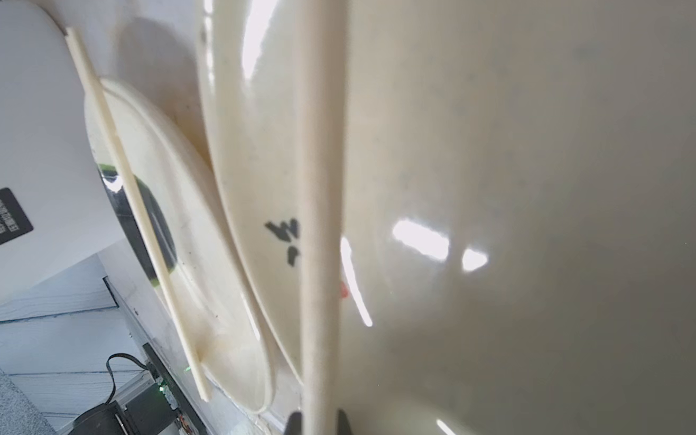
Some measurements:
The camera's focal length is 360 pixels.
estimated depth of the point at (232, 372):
18 centimeters
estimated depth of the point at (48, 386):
66 centimeters
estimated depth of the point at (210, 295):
18 centimeters
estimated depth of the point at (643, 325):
5 centimeters
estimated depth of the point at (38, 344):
62 centimeters
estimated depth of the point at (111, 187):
18 centimeters
